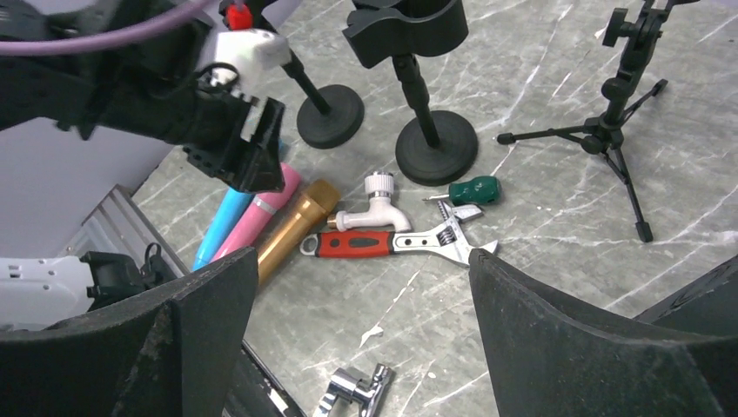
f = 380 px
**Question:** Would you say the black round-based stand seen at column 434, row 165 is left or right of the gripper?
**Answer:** Hmm, right.

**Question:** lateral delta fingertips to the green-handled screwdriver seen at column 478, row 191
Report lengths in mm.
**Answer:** 125 millimeters right to line up with the green-handled screwdriver seen at column 478, row 191.

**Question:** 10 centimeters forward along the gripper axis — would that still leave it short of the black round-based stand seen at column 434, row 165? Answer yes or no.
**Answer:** Yes

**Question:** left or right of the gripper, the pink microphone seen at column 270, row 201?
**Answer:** That's left.

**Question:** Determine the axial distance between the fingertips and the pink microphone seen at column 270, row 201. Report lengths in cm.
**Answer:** 26.5 centimeters ahead.

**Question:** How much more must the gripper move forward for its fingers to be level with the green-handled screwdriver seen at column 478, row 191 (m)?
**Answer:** That'd be 0.218 meters.

